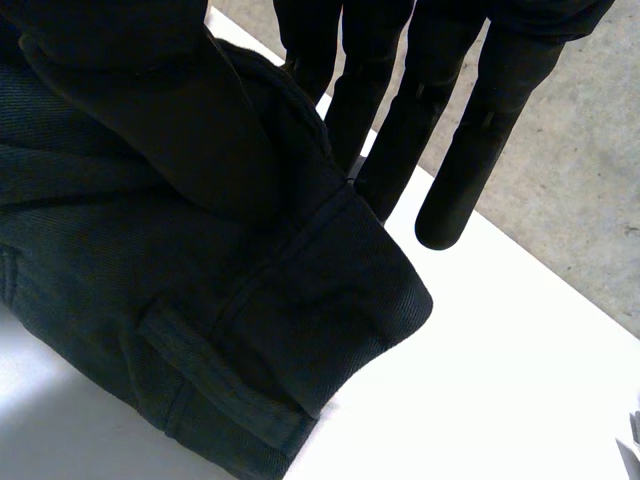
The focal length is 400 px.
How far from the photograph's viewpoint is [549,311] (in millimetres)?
431

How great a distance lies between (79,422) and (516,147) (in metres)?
0.594

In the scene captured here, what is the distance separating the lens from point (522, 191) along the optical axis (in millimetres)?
569

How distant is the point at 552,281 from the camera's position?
53.4 cm

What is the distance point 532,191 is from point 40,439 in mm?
607

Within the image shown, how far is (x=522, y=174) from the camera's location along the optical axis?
0.564 metres

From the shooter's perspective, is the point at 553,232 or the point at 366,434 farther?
the point at 553,232

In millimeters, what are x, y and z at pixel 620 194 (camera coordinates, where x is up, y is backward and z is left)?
(56, -515, -401)

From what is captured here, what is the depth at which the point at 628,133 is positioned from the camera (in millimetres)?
495

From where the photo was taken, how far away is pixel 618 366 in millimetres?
413

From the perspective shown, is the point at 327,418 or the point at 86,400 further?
the point at 327,418

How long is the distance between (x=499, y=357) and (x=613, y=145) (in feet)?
1.274

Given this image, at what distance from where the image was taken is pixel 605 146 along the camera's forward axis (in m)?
0.510

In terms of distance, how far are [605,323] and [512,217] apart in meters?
0.183

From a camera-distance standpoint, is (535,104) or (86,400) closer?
(86,400)

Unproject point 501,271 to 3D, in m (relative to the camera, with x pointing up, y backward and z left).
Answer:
(-0.040, -0.448, -0.211)

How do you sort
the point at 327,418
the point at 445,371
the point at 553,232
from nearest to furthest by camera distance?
the point at 327,418
the point at 445,371
the point at 553,232

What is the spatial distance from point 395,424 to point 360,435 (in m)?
0.025

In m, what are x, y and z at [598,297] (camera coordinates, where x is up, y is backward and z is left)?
(-0.087, -0.556, -0.402)

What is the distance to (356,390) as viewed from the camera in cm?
19.5

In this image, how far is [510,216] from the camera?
58.5cm

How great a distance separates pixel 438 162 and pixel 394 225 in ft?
0.939

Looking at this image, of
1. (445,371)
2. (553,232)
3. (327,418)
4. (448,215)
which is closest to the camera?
(448,215)
